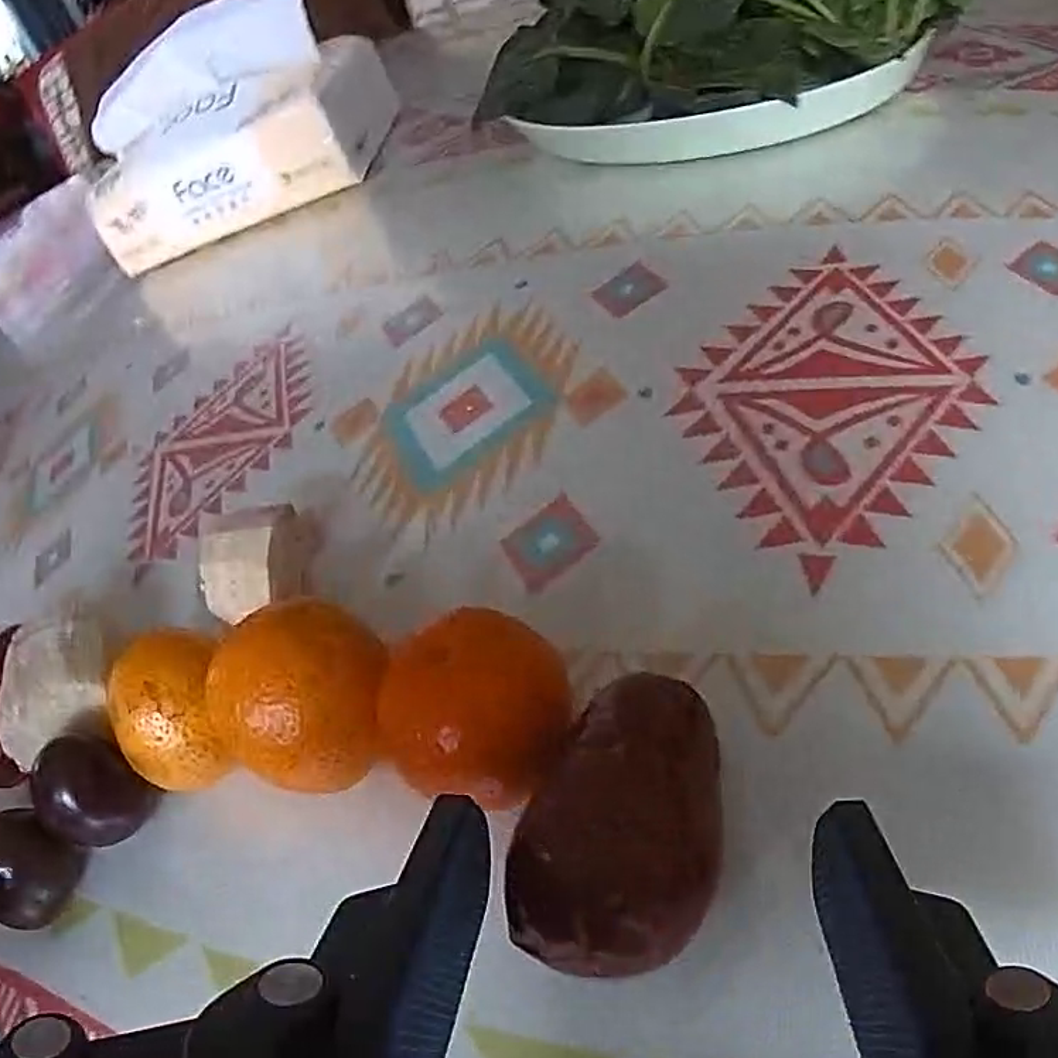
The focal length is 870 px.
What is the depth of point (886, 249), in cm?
21.5
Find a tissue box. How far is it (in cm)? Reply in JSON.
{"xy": [235, 156], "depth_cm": 31.4}
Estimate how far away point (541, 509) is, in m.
0.189
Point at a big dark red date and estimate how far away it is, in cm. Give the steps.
Position in the image: (617, 842)
Edge pixels: (526, 807), (724, 847)
Apparent span = √((724 − 526)² + (847 − 807)²) = 202 px
Real span ≈ 2.8 cm
Distance = focal length × real span / apparent span = 870 × 2.8 / 202 = 12.1 cm
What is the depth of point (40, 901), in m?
0.148
